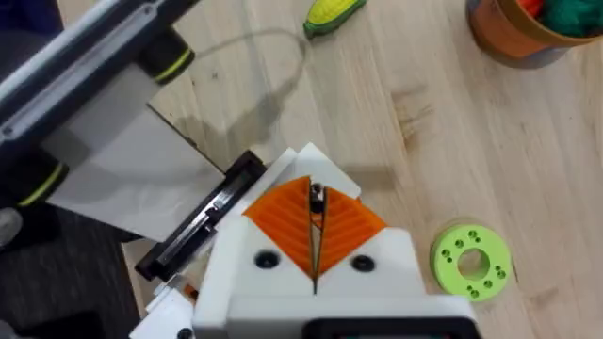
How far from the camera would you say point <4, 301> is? 1.264 m
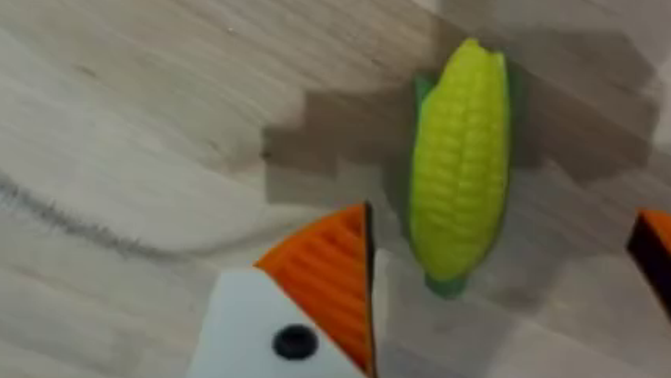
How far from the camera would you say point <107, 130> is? 0.223 m
